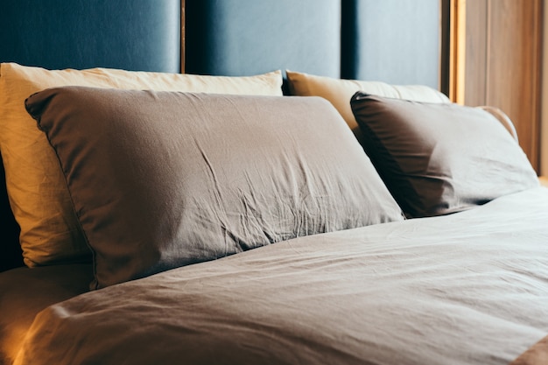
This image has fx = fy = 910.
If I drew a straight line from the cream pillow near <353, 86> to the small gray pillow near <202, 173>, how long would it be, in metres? 1.019 metres
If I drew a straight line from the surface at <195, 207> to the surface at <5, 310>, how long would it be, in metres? 0.397 metres
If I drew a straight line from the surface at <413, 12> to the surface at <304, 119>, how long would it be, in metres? 1.372 metres
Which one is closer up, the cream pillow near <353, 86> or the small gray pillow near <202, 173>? the small gray pillow
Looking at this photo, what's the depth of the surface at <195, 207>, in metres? 1.700 metres
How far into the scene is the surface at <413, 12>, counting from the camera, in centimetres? 322.7 centimetres
